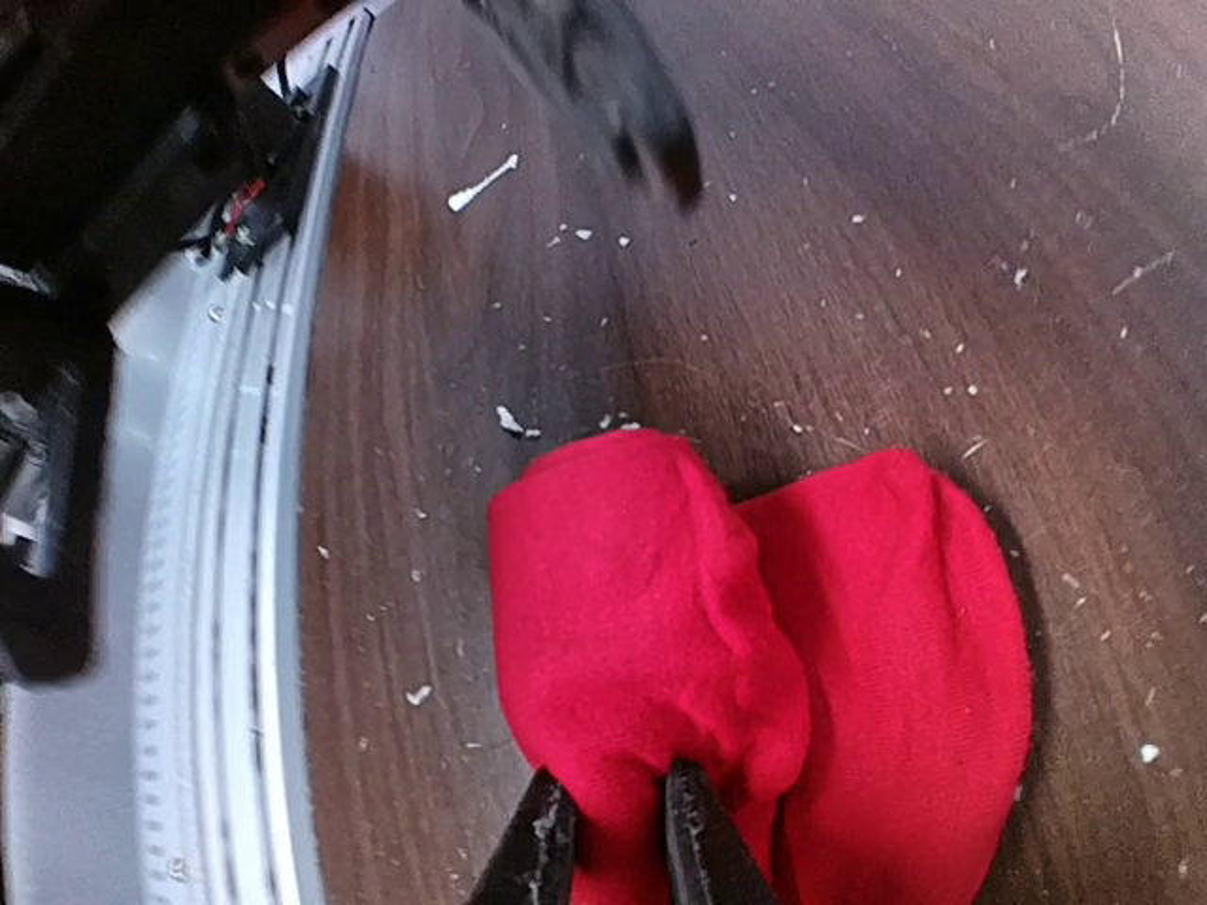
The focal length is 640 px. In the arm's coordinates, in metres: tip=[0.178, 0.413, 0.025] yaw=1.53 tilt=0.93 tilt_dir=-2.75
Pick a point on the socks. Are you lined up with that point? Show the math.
Socks: pixel (642, 625)
Spot straight below the gripper: (678, 778)
Error right in the picture ≈ 0.011 m, after correcting for the viewing angle (in raw pixels, the point is left of the landing spot)
Error up in the picture ≈ 0.025 m
Picture right, in the arm's axes = (cos(yaw), sin(yaw)) = (cos(1.53), sin(1.53)) = (0.041, 0.999)
Picture up, in the arm's axes = (-sin(yaw), cos(yaw)) = (-0.999, 0.041)
Move = error right * picture right + error up * picture up = 0.011 * (0.041, 0.999) + 0.025 * (-0.999, 0.041) = (-0.025, 0.012) m
New position = tip + move = (0.178, 0.413) + (-0.025, 0.012) = (0.153, 0.425) m
Distance to move = sqrt((-0.025)^2 + 0.012^2) = 0.028 m
Lined up (within 0.02 m)? 0.028 >= 0.02, so no
